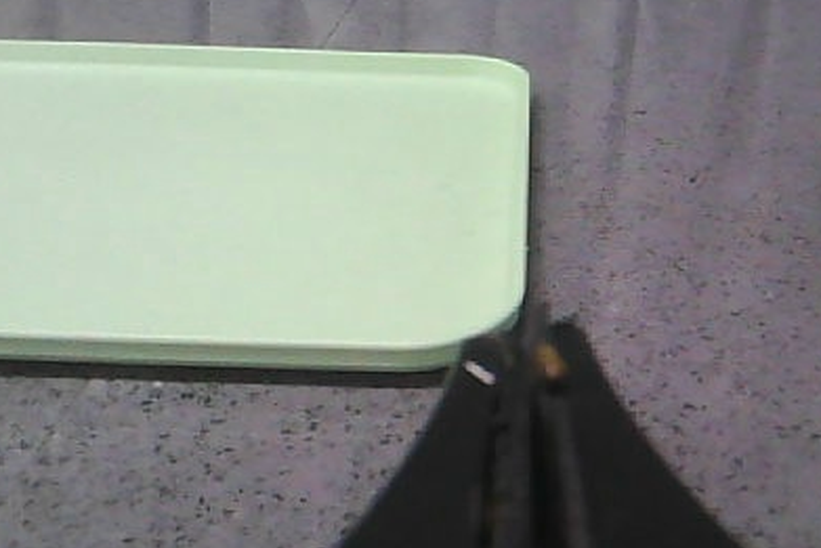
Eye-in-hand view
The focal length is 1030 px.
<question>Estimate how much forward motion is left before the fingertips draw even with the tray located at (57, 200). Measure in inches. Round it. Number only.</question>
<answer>10</answer>
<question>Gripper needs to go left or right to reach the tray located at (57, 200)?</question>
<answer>left</answer>
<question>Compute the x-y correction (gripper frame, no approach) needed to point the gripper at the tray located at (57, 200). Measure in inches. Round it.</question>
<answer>left: 7 and down: 4</answer>
